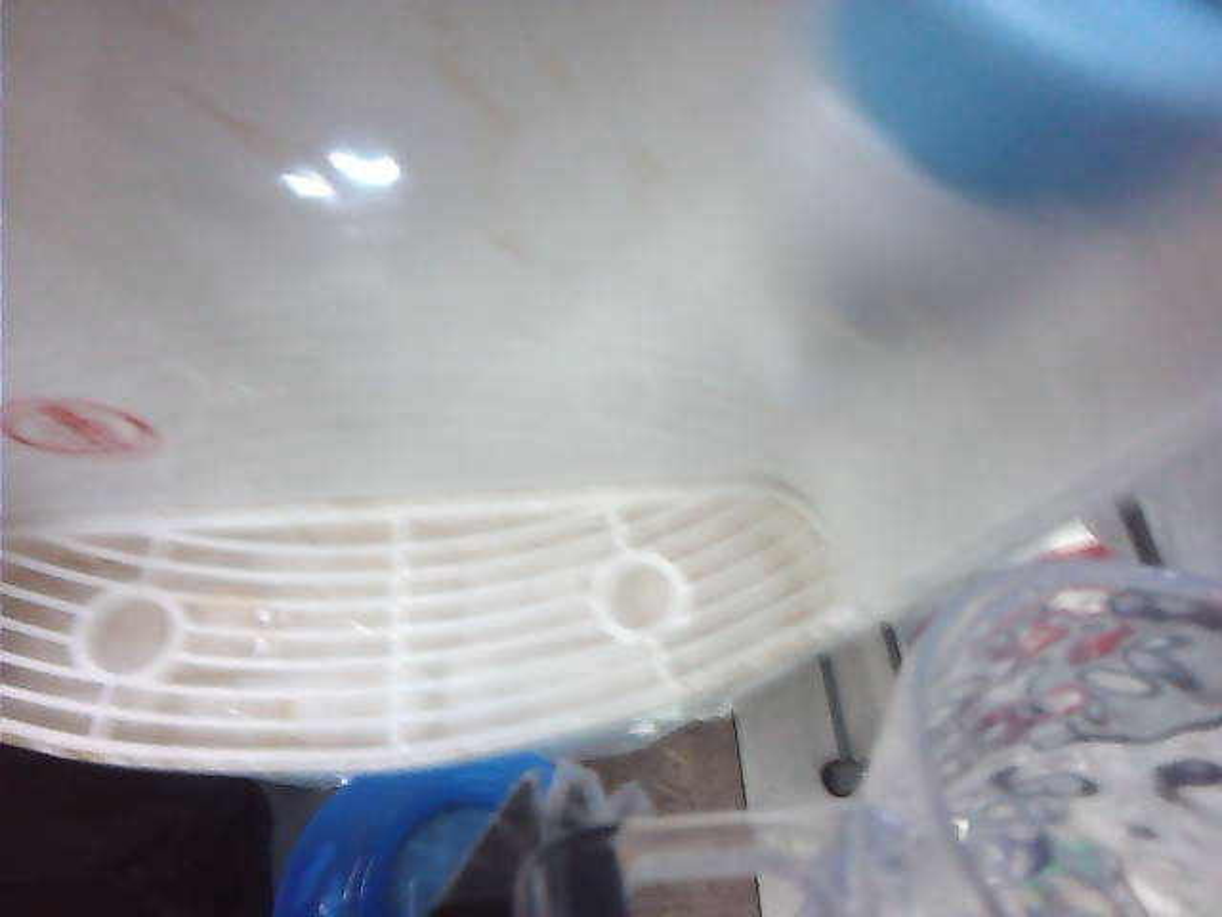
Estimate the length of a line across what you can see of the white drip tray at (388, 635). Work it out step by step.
Real size ≈ 6.3 cm
Edges: (417, 504), (431, 763)
Apparent size = √((431 - 417)² + (763 - 504)²) = 259 px
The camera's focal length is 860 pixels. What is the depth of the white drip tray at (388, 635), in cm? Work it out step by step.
Depth = focal length · real size / apparent size = 860 · 6.3 / 259 = 20.9 cm
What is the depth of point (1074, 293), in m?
0.122
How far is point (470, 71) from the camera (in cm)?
9.6
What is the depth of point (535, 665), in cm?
21.4
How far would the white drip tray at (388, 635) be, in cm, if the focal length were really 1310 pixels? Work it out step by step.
Depth = focal length · real size / apparent size = 1310 · 6.3 / 259 = 31.9 cm
